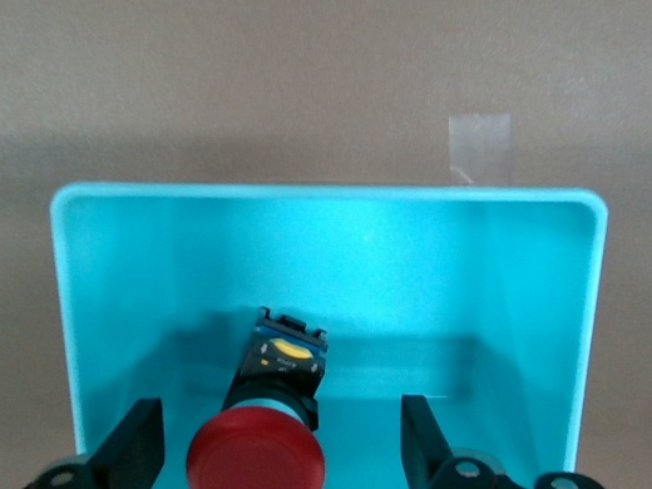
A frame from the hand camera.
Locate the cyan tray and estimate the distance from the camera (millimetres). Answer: <322, 192>, 127 millimetres
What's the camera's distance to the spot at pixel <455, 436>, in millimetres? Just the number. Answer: 191
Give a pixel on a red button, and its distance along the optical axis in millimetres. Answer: <257, 473>, 128 millimetres
